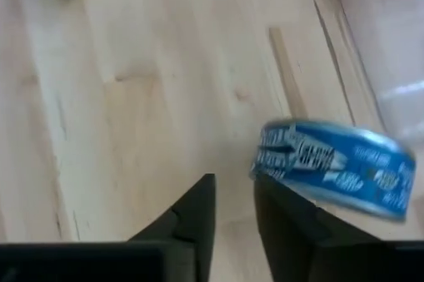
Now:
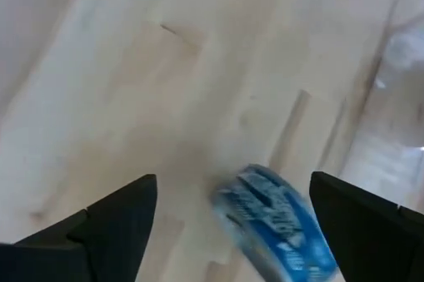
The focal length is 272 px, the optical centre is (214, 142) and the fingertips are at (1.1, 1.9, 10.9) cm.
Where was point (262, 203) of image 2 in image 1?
[284, 153]
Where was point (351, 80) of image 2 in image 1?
out of view
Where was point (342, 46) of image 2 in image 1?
out of view
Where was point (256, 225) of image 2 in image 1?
[293, 176]
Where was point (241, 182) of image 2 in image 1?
[261, 149]
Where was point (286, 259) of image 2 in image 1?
[340, 186]
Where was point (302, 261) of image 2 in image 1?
[357, 176]
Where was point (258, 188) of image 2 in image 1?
[274, 143]
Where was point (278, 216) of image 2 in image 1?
[304, 154]
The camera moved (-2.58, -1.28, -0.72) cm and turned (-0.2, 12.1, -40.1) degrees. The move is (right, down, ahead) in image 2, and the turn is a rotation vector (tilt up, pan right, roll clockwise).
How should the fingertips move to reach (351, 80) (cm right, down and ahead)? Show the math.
Match in image 1: out of view, so can't triangulate
Estimated depth: about 23.9 cm
Right of the camera: about 12.1 cm
Down from the camera: about -5.6 cm
From the fingertips = (right, down, depth) - fingertips = (12.1, -5.6, 23.9) - (1.1, 1.9, 10.9) = (11.0, -7.5, 13.0) cm
Between the fingers? no
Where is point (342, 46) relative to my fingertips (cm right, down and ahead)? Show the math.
Match in image 1: out of view, so can't triangulate
Estimated depth: about 23.7 cm
Right of the camera: about 11.3 cm
Down from the camera: about -8.5 cm
From the fingertips = (right, down, depth) - fingertips = (11.3, -8.5, 23.7) - (1.1, 1.9, 10.9) = (10.2, -10.4, 12.8) cm
Between the fingers? no
